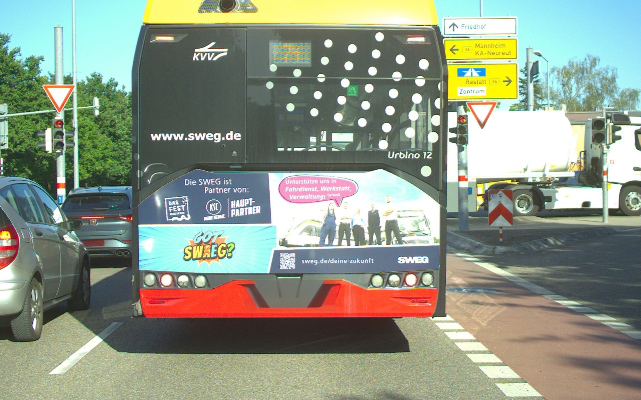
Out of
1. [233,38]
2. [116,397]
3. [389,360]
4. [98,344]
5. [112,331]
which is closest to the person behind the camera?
[116,397]

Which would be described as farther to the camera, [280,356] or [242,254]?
[280,356]

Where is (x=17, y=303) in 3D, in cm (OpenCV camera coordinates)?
(-273, 97, 1038)

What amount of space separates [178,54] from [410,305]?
2712mm

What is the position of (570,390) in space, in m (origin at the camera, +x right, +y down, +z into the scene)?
(1.84, 1.42, 8.38)

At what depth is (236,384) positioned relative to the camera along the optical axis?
8.56 meters

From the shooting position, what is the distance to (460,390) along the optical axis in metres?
8.28

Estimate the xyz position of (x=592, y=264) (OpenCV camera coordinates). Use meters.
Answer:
(4.84, 1.20, 20.20)

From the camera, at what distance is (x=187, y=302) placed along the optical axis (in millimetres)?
9116

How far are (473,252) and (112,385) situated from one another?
50.6 ft

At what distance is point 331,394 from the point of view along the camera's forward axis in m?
8.16

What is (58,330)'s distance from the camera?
38.3ft

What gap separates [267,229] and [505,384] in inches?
86.4

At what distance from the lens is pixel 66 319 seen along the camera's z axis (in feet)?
41.7

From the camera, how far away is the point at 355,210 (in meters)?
9.04

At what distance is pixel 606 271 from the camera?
739 inches

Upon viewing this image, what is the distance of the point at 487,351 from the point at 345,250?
6.53 feet

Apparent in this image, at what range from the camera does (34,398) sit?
7943mm

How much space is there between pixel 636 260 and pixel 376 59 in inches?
522

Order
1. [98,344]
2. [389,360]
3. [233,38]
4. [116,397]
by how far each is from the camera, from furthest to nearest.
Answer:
1. [98,344]
2. [389,360]
3. [233,38]
4. [116,397]

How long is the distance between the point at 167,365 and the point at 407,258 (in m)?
2.12

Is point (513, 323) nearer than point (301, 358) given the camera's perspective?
No

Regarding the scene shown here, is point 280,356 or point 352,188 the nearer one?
point 352,188
